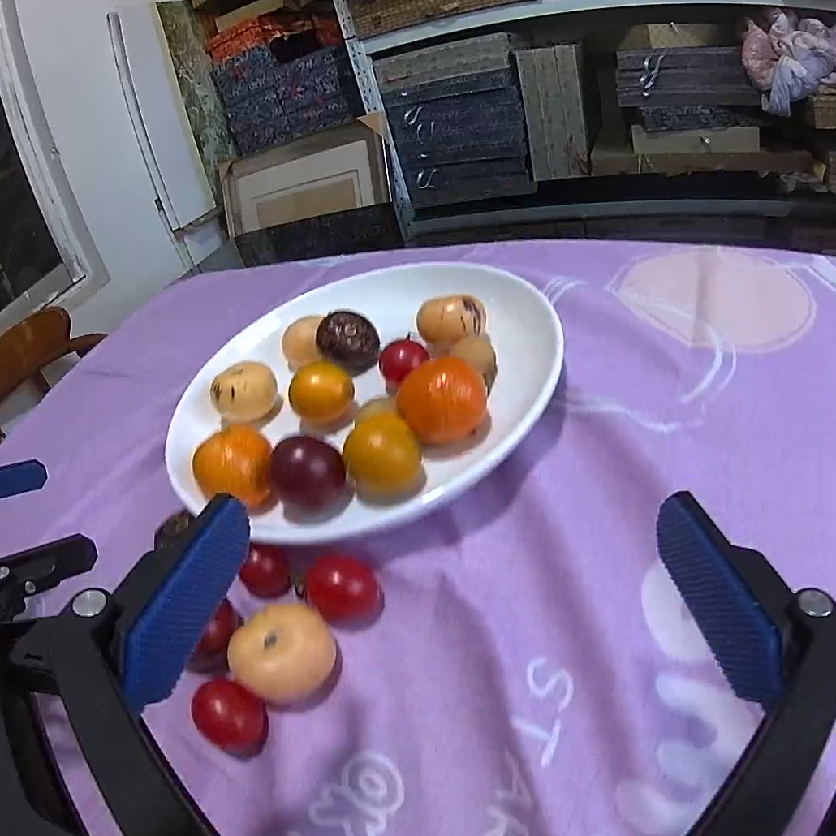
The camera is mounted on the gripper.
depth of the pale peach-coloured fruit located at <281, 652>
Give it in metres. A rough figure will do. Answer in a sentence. The range from the camera to the pale peach-coloured fruit located at <281, 652> is 0.16 m.
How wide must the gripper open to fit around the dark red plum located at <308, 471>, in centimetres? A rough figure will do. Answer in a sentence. In reality, the dark red plum located at <308, 471> is 4 cm wide.
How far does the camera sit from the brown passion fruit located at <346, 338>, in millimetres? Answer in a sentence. In camera coordinates, the brown passion fruit located at <346, 338> has a depth of 324 mm.
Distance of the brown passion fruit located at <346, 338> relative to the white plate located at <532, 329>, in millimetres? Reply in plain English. Straight-line distance, the white plate located at <532, 329> to the brown passion fruit located at <346, 338>: 121 mm.
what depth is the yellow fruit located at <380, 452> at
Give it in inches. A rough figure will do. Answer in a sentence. The camera sees the yellow fruit located at <380, 452> at a depth of 9 in.
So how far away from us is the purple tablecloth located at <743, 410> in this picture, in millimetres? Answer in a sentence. Along the camera's viewing axis, the purple tablecloth located at <743, 410> is 235 mm out.
